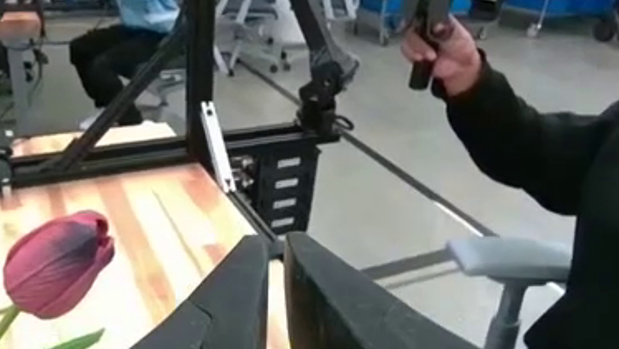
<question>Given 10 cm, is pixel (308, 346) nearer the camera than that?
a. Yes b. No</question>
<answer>a</answer>
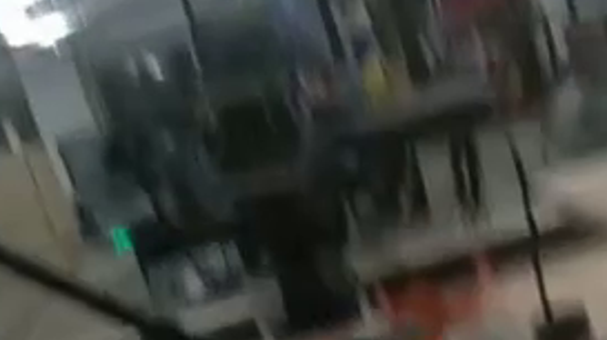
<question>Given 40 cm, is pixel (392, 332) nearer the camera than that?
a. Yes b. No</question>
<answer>b</answer>
